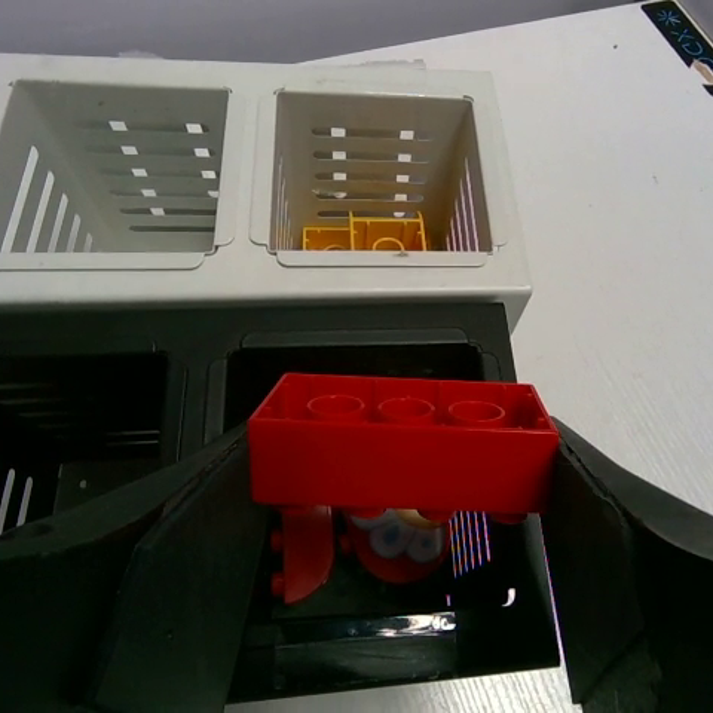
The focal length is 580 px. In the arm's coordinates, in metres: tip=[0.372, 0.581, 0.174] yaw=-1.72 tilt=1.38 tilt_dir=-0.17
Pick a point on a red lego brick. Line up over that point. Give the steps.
Red lego brick: at (398, 443)
Going straight down, the gripper lands at: (406, 429)
Offset right in the image ≈ -0.004 m
Offset up in the image ≈ -0.014 m
Image right, in the arm's axes = (cos(yaw), sin(yaw)) = (cos(-1.72), sin(-1.72)) = (-0.149, -0.989)
Image up, in the arm's axes = (-sin(yaw), cos(yaw)) = (0.989, -0.149)
Move = offset right · image right + offset up · image up = -0.004 · (-0.149, -0.989) + (-0.014) · (0.989, -0.149) = (-0.013, 0.006) m
Target = tip + move = (0.372, 0.581) + (-0.013, 0.006) = (0.359, 0.587) m
Distance to move = √((-0.013)² + 0.006²) = 0.014 m
Already lined up (within 0.02 m)? 0.014 < 0.02, so yes
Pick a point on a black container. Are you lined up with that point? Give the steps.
Black container: at (201, 401)
Going straight down, the gripper lands at: (406, 429)
Offset right in the image ≈ -0.056 m
Offset up in the image ≈ 0.012 m
Image right, in the arm's axes = (cos(yaw), sin(yaw)) = (cos(-1.72), sin(-1.72)) = (-0.149, -0.989)
Image up, in the arm's axes = (-sin(yaw), cos(yaw)) = (0.989, -0.149)
Move = offset right · image right + offset up · image up = -0.056 · (-0.149, -0.989) + 0.012 · (0.989, -0.149) = (0.020, 0.054) m
Target = tip + move = (0.372, 0.581) + (0.020, 0.054) = (0.392, 0.635) m
Distance to move = √(0.020² + 0.054²) = 0.058 m
Lined up (within 0.02 m)? 0.058 ≥ 0.02, so no
